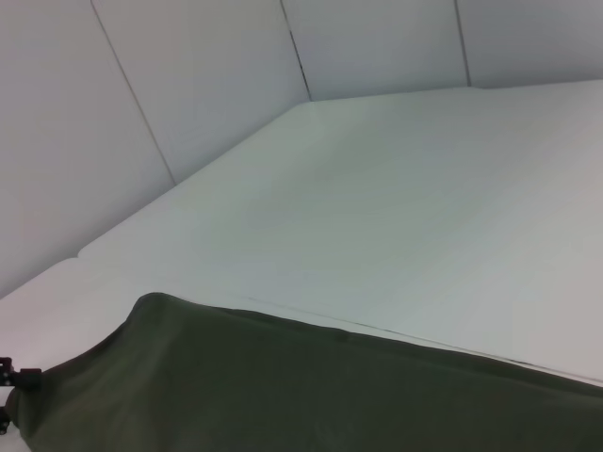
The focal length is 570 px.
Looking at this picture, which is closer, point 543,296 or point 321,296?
point 543,296

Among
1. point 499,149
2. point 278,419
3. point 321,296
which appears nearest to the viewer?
point 278,419

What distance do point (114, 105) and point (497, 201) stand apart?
64.2 cm

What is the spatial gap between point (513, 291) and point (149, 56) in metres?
0.746

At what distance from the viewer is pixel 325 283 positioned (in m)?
0.586

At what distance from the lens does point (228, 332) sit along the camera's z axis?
561mm

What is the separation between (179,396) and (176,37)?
70.8 centimetres

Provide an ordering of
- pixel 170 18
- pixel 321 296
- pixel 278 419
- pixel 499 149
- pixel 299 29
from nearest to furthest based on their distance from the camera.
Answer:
pixel 278 419 → pixel 321 296 → pixel 499 149 → pixel 170 18 → pixel 299 29

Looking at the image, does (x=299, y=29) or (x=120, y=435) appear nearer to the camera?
(x=120, y=435)

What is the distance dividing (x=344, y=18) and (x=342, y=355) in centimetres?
76.3

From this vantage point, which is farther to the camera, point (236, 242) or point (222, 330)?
point (236, 242)

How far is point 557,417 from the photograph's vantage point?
362 mm

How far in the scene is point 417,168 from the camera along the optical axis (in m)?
0.762

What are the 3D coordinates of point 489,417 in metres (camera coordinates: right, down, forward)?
(0.119, 0.125, 0.378)

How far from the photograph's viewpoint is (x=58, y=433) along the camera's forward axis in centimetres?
50.5

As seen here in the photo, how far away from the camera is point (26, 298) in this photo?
81.4 cm

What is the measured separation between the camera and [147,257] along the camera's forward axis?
0.795 m

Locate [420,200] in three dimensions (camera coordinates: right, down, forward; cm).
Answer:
(13.5, -3.3, 68.1)

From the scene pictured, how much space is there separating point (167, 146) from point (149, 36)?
0.616ft

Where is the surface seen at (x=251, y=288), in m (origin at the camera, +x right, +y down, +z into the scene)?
(-0.062, 0.067, 0.624)

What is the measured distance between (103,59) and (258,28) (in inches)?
13.01

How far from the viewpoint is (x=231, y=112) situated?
1.121 metres

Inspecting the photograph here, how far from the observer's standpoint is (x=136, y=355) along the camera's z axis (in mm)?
571
